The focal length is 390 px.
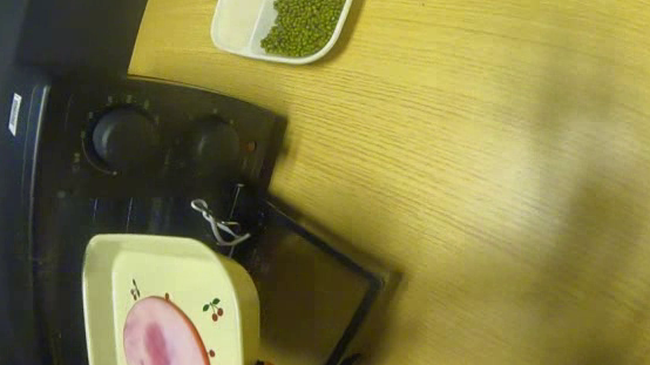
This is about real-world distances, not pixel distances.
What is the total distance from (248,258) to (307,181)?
0.09 meters

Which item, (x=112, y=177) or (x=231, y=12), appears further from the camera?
(x=231, y=12)

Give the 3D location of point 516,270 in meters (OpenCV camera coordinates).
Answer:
(0.119, 0.055, 0.201)

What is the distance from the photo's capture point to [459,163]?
0.732ft

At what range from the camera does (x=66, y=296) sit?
0.632ft

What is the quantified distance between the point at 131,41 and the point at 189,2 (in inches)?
5.39

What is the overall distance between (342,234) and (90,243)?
0.576 feet

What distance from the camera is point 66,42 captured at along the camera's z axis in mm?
371

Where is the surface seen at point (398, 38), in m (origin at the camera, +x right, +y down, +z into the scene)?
(0.055, -0.112, 0.240)

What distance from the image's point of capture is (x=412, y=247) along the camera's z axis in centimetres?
24.5

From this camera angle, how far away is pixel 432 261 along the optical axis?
0.24m

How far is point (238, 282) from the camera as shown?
0.13 meters

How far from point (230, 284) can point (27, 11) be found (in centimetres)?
46.8

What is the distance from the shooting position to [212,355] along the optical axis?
14.4 cm

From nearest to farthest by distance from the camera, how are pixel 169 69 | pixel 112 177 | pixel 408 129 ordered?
1. pixel 112 177
2. pixel 408 129
3. pixel 169 69

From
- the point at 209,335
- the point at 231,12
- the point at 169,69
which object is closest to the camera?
the point at 209,335

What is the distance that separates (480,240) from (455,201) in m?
0.03

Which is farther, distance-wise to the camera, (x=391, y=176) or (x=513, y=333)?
(x=391, y=176)

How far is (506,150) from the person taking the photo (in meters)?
0.20

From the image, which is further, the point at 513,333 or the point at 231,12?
the point at 231,12

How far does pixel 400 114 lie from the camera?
0.24 metres

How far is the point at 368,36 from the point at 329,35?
3.0cm

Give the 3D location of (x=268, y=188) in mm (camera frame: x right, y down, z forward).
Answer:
(-49, 6, 321)
